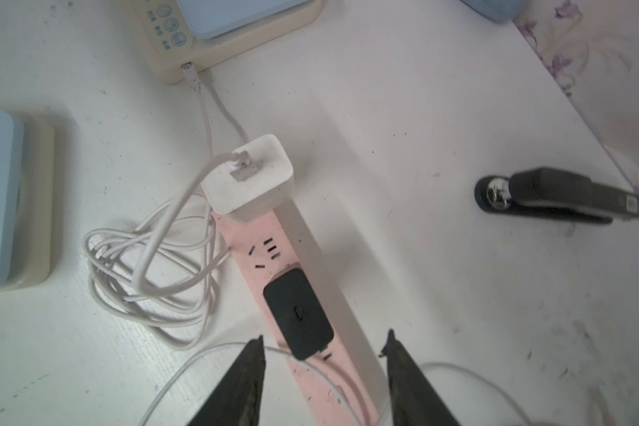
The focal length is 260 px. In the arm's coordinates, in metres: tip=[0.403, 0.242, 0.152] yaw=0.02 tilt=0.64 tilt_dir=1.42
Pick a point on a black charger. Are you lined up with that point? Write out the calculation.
Black charger: pixel (296, 310)
Going straight down, the gripper lands at: (309, 315)
Error right in the image: about -0.008 m
Error up in the image: about 0.003 m
Image right, in the arm's axes = (cos(yaw), sin(yaw)) = (cos(0.02), sin(0.02)) = (1.000, 0.020)
Image up, in the arm's axes = (-sin(yaw), cos(yaw)) = (-0.020, 1.000)
Move = error right * image right + error up * image up = -0.008 * (1.000, 0.020) + 0.003 * (-0.020, 1.000) = (-0.008, 0.003) m
New position = tip + move = (0.403, 0.242) + (-0.008, 0.003) = (0.395, 0.245) m
Length of the move = sqrt((-0.008)^2 + 0.003^2) = 0.009 m
Lined up (within 0.02 m)? 0.009 < 0.02, so yes
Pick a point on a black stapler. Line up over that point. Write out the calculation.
Black stapler: pixel (558, 197)
Going straight down, the gripper lands at: (309, 315)
Error right in the image: about 0.204 m
Error up in the image: about 0.079 m
Image right, in the arm's axes = (cos(yaw), sin(yaw)) = (cos(0.02), sin(0.02)) = (1.000, 0.020)
Image up, in the arm's axes = (-sin(yaw), cos(yaw)) = (-0.020, 1.000)
Move = error right * image right + error up * image up = 0.204 * (1.000, 0.020) + 0.079 * (-0.020, 1.000) = (0.202, 0.083) m
New position = tip + move = (0.403, 0.242) + (0.202, 0.083) = (0.605, 0.325) m
Length of the move = sqrt(0.202^2 + 0.083^2) = 0.218 m
Already lined up (within 0.02 m)? 0.218 >= 0.02, so no
